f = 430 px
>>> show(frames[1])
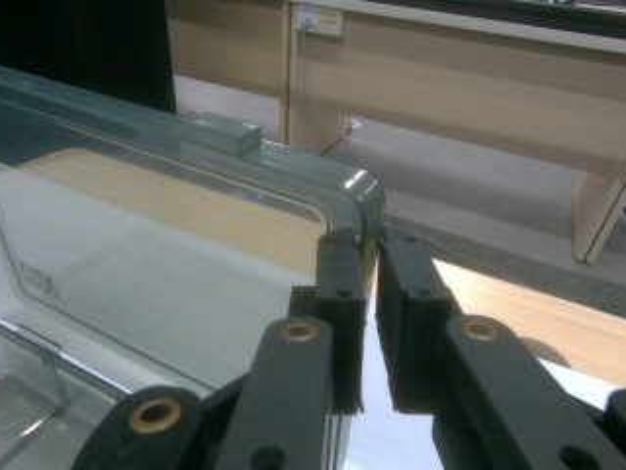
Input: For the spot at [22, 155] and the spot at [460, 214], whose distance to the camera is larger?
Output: the spot at [460, 214]
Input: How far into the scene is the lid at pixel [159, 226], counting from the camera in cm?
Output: 18 cm
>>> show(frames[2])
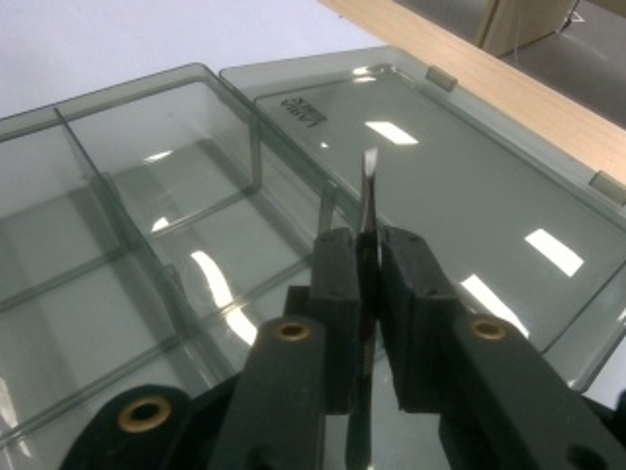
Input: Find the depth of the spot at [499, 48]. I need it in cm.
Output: 161 cm
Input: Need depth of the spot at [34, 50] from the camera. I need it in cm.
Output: 27 cm
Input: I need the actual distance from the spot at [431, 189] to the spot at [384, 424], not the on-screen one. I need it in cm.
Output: 12 cm
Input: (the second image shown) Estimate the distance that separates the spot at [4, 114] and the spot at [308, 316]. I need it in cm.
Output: 24 cm
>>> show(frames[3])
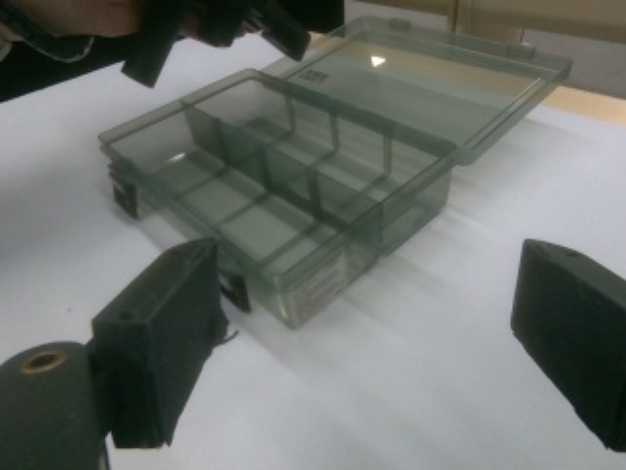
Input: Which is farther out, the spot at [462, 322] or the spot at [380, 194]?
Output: the spot at [380, 194]
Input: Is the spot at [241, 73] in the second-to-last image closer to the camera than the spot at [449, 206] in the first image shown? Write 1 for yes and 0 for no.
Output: 1
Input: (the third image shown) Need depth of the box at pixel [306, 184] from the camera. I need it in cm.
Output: 25 cm
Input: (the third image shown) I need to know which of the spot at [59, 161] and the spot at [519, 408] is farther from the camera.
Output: the spot at [59, 161]
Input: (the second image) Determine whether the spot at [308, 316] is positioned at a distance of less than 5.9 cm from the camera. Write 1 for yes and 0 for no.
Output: 0
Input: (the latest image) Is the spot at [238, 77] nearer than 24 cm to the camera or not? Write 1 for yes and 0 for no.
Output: 0
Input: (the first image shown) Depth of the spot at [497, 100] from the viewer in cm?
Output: 137 cm
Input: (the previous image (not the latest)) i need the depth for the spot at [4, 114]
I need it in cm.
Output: 23 cm
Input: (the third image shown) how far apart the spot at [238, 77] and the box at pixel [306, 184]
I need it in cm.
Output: 15 cm
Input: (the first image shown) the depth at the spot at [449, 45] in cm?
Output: 134 cm
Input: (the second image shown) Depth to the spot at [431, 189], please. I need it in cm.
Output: 21 cm
